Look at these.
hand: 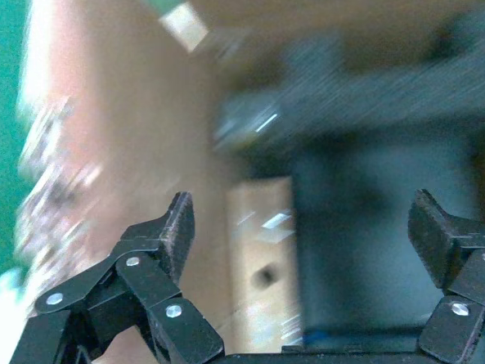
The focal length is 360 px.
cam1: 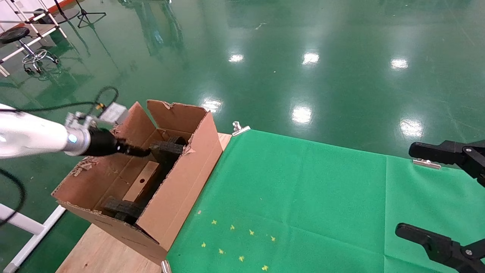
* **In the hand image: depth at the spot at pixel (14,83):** 40.6 centimetres
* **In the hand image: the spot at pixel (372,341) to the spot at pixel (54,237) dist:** 25.6 centimetres
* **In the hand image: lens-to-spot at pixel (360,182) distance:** 30.6 centimetres
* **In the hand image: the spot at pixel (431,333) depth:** 7.5 centimetres
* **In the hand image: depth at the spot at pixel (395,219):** 29.7 centimetres
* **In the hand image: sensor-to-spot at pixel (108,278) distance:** 11.1 centimetres
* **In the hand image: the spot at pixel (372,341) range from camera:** 29.3 centimetres
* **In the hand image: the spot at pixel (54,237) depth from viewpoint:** 17.8 centimetres
